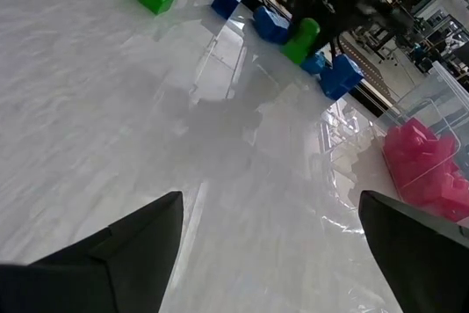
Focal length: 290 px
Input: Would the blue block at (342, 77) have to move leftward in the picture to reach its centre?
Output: yes
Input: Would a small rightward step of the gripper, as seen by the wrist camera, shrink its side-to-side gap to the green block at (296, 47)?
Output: yes
